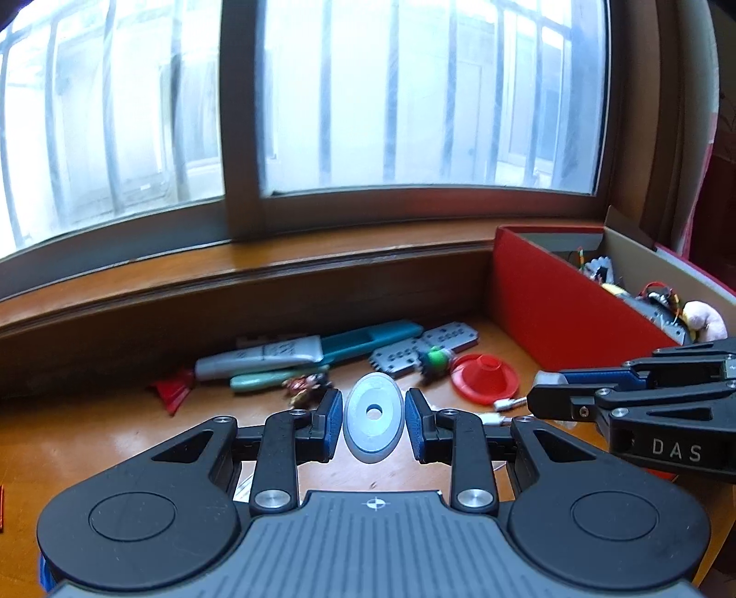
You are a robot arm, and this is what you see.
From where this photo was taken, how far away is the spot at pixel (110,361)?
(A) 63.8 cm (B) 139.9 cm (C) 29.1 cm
(C)
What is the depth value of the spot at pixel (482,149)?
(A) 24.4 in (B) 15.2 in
(A)
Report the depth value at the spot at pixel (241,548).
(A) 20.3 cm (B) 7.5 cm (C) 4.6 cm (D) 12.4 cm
(C)
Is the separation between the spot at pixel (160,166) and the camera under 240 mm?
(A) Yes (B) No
(B)
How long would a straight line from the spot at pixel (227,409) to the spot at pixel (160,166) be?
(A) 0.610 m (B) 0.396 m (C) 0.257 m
(B)
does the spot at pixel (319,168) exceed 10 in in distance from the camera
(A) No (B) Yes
(B)
